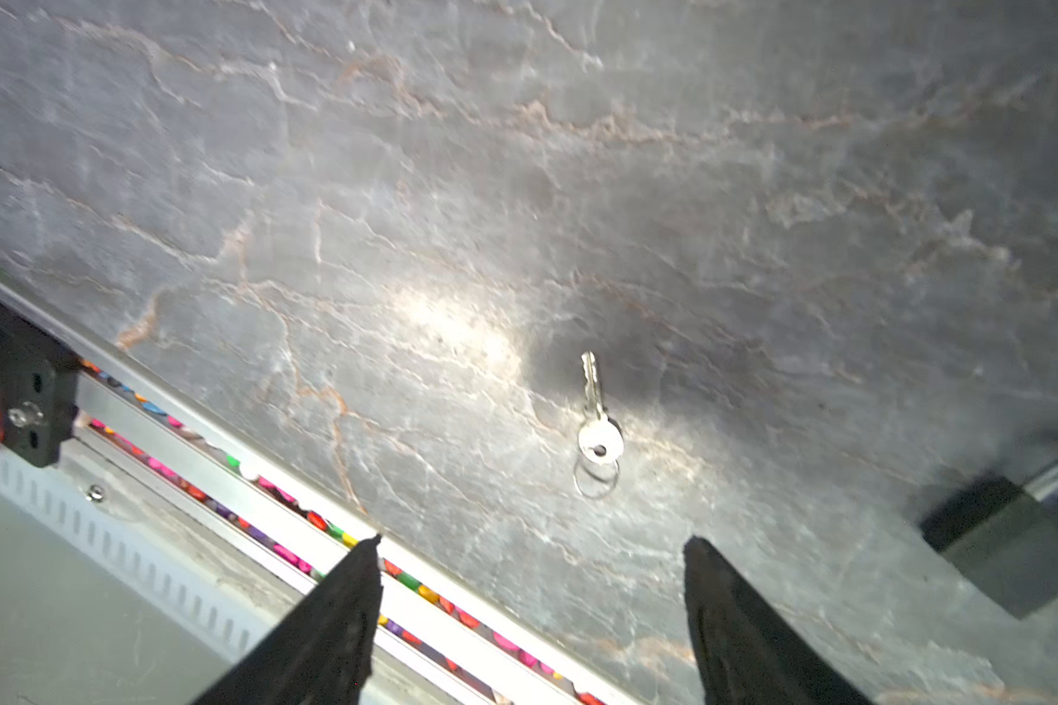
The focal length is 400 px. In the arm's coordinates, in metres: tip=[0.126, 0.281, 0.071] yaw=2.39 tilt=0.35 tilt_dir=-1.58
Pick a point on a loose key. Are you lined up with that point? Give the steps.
Loose key: at (597, 431)
Spot straight below the gripper: (566, 438)
Gap right in the picture ≈ 0.011 m
Gap up in the picture ≈ 0.004 m
Picture right, in the arm's axes = (cos(yaw), sin(yaw)) = (cos(2.39), sin(2.39)) = (-0.731, 0.683)
Picture up, in the arm's axes = (-sin(yaw), cos(yaw)) = (-0.683, -0.731)
Move = gap right × picture right + gap up × picture up = 0.011 × (-0.731, 0.683) + 0.004 × (-0.683, -0.731) = (-0.011, 0.005) m
New position = tip + move = (0.126, 0.281) + (-0.011, 0.005) = (0.115, 0.286) m
Distance to move = √((-0.011)² + 0.005²) = 0.012 m
Lined up (within 0.02 m)? 0.012 < 0.02, so yes
